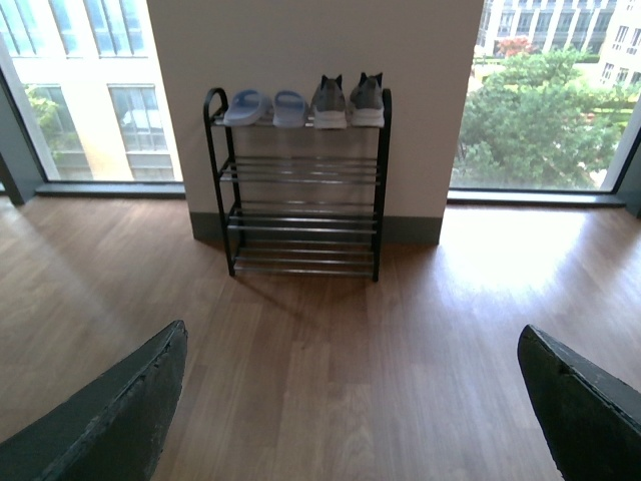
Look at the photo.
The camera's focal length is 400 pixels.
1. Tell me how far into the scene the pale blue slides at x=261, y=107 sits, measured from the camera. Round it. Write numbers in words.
one hundred thirteen centimetres
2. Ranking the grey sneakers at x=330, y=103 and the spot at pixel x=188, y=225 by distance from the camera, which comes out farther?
the spot at pixel x=188, y=225
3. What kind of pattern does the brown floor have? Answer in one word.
Woodgrain
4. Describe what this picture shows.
A black rack with slides and sneakers on its top tier stands against a pale wall between large windows, on a brown wooden-looking floor, with two dark gripper fingers at the lower edges.
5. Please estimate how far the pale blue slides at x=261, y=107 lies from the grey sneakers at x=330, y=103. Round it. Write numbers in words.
twenty centimetres
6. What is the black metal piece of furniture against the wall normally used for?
It is used for storing shoes.
